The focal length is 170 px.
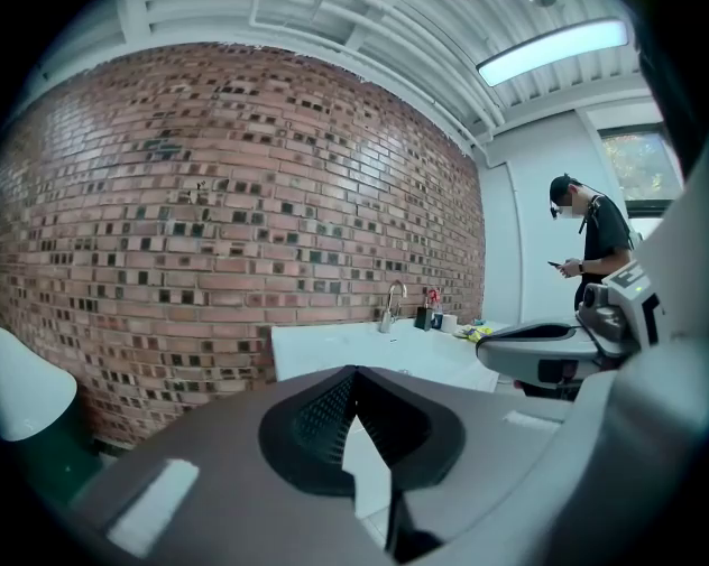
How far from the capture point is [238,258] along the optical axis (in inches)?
21.23

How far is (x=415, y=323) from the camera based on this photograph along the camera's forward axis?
92.3cm

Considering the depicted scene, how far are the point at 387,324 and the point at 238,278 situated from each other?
0.66 metres

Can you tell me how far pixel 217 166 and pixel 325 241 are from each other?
544 millimetres

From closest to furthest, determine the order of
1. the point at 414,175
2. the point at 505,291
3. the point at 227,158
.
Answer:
the point at 227,158
the point at 414,175
the point at 505,291

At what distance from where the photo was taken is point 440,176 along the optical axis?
1.10 meters

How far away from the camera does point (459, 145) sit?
133.0 centimetres

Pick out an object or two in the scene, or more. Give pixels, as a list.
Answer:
- person (591, 238)

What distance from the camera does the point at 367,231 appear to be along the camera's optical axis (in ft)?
2.61

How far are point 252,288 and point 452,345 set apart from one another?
0.88m

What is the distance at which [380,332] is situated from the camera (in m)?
0.79

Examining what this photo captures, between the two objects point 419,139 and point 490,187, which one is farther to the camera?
point 490,187

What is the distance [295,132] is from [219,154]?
0.35 meters

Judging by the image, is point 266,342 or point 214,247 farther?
point 266,342

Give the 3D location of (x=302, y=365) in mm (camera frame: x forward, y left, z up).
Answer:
(451, 151, -242)

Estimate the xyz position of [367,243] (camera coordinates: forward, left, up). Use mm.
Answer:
(799, -62, 190)

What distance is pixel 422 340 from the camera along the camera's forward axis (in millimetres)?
768

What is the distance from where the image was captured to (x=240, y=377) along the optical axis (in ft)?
1.79
